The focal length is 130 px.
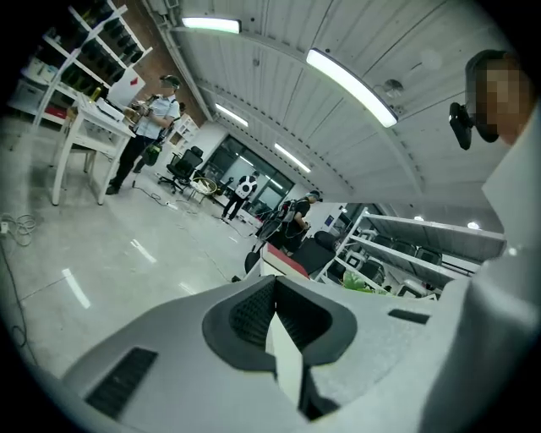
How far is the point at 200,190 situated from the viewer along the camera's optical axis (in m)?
2.32

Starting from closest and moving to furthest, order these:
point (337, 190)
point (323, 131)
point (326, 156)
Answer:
point (323, 131) → point (326, 156) → point (337, 190)

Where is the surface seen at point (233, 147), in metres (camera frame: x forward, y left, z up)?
(4.460, 1.461, 2.598)

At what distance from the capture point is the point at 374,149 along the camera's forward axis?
64.45 inches

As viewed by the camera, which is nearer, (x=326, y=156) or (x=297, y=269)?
(x=297, y=269)

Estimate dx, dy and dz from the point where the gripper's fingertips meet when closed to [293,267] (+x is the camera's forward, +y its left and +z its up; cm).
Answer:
(47.8, -9.8, -20.2)

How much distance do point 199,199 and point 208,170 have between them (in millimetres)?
1705

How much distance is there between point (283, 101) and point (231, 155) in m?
3.02

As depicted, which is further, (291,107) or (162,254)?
(291,107)

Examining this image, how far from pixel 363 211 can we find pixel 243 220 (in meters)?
3.68

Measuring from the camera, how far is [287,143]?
10.855 feet

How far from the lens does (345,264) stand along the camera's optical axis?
1556mm

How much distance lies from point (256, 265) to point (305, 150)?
3.14 m

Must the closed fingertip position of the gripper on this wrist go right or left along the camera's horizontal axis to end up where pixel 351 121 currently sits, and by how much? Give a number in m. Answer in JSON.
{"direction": "right", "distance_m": 1.223}

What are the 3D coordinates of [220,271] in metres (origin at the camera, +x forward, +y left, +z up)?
(1.421, 0.629, -0.684)

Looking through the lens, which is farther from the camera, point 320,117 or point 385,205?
point 385,205

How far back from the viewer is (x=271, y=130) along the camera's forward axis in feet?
10.47

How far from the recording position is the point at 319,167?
3068 millimetres

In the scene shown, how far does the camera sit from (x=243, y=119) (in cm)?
288.3

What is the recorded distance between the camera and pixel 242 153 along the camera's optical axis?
453.3cm

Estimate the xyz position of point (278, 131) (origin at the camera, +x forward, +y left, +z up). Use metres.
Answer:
(2.865, -0.169, 2.101)

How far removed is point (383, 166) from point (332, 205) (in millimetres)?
3338

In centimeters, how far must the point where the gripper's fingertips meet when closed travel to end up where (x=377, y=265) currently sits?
182.5

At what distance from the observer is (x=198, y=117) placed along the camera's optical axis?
3.44 m

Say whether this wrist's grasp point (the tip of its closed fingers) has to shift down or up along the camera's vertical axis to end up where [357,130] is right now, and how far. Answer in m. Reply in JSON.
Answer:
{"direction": "up", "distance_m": 1.401}

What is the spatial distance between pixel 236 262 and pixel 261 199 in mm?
3208

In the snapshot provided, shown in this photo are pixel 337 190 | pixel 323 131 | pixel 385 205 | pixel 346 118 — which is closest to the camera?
pixel 346 118
